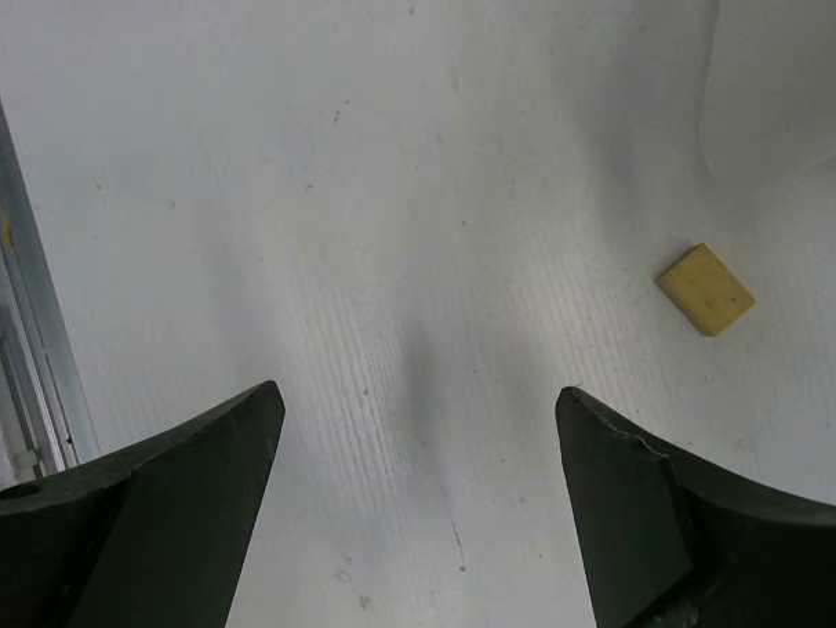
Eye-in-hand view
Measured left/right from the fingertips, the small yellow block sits 110 mm to the right.
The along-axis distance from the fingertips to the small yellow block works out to 73 mm.
